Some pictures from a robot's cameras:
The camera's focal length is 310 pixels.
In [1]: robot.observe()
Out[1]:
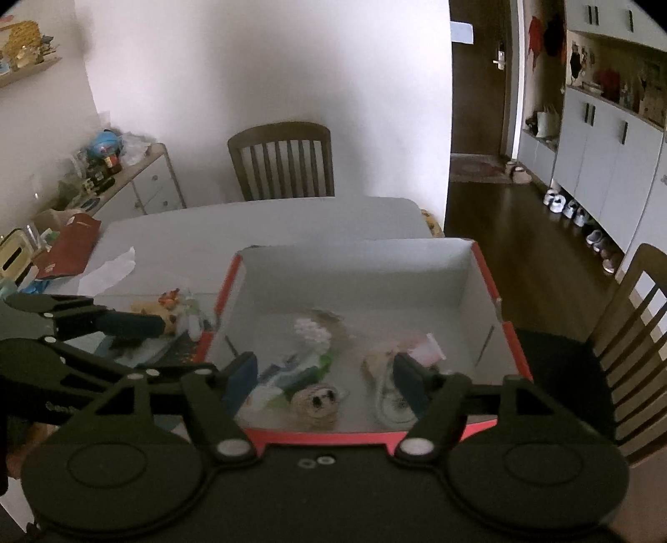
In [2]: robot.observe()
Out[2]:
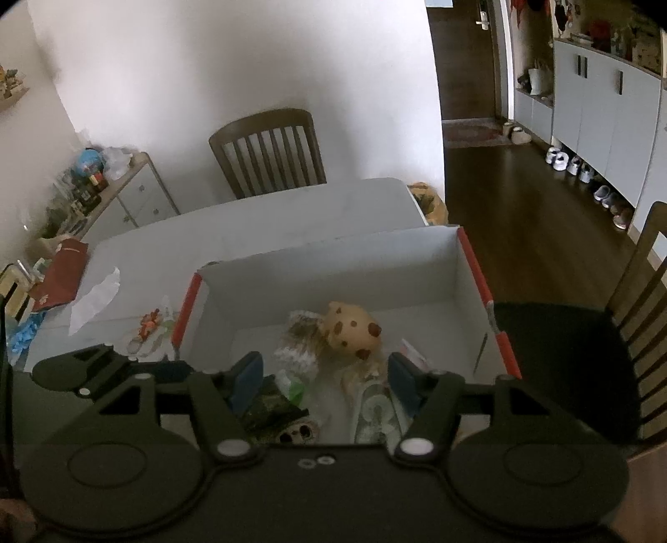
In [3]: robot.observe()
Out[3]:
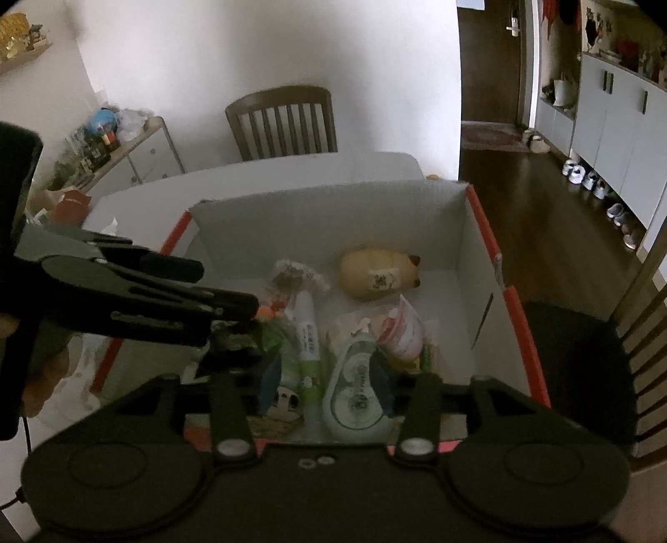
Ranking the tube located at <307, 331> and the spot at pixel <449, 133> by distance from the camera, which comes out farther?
The spot at pixel <449, 133>.
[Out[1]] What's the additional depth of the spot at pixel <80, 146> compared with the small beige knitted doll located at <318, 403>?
70.0 cm.
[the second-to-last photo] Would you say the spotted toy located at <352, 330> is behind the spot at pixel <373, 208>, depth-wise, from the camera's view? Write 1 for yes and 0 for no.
0
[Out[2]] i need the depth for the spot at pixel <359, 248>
29.2 cm.
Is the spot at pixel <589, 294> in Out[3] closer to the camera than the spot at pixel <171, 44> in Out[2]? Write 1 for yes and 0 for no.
0
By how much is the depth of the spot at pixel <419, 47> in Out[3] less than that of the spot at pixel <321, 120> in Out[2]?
25.4 cm.
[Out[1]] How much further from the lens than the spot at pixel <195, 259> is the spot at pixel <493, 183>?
164.0 cm.
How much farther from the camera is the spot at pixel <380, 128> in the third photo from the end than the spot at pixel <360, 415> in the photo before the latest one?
90.4 cm.
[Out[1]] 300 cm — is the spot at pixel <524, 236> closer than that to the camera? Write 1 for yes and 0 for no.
1
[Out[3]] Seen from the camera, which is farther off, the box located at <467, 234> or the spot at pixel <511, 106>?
The spot at pixel <511, 106>.
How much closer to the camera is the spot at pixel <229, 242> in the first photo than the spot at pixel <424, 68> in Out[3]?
34.1 cm.
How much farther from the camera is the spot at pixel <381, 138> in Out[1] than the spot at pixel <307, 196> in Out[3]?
90.4 cm.
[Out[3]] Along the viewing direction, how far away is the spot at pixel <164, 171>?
117.0 cm.
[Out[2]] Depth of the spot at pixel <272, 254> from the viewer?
29.9 cm.
